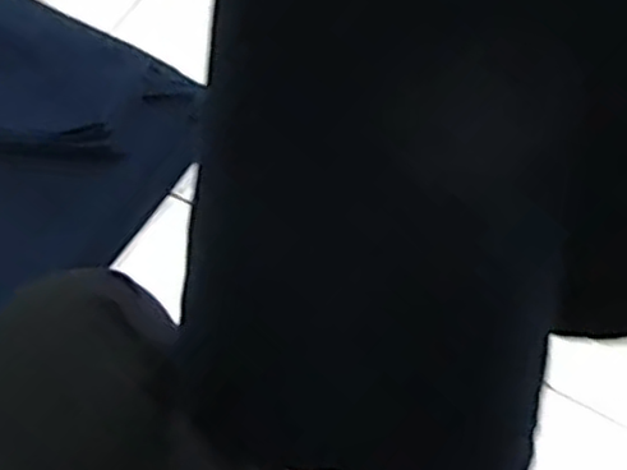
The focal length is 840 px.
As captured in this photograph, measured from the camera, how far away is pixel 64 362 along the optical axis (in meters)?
0.59

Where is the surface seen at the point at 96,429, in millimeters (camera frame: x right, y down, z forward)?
(-155, 138, 598)

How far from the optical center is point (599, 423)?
79.7cm

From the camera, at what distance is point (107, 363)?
0.60m

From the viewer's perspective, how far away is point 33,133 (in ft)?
2.69

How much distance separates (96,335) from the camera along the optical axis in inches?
23.44

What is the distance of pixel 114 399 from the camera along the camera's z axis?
0.60 metres

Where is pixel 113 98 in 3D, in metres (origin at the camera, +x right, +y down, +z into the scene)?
(-0.199, -0.135, 0.823)

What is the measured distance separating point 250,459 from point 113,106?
38.8 cm

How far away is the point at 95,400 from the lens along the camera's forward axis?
59.8 centimetres

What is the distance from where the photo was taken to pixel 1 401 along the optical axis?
0.59 metres

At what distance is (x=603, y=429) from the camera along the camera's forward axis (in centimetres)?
79.5

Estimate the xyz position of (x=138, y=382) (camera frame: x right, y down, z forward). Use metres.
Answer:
(-0.126, 0.105, 0.600)

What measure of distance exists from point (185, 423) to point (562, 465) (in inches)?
15.01
